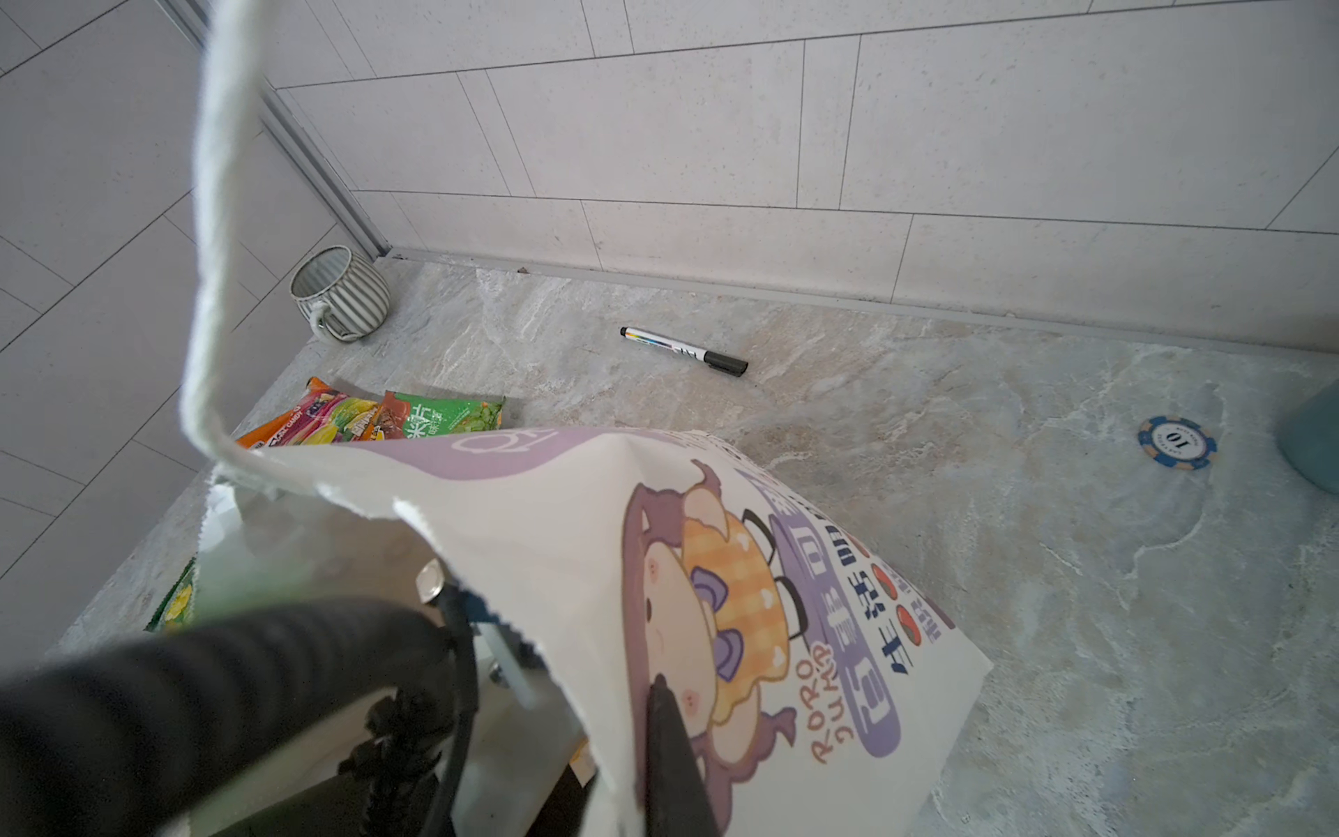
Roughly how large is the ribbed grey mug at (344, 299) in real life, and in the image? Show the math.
Real size ~ 12.1 cm
Opposite edges: (317, 253), (366, 335)
Size in the image = sqrt((366 - 317)**2 + (335 - 253)**2) = 96 px
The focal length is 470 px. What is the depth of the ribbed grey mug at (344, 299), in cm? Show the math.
Distance from the camera = focal length * real size / size in the image = 470 * 12.1 / 96 = 59.2 cm
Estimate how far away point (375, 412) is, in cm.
49.5
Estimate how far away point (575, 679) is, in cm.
7.4
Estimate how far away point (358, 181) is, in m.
0.649
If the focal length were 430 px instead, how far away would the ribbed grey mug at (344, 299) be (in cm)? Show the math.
Distance from the camera = focal length * real size / size in the image = 430 * 12.1 / 96 = 54.2 cm
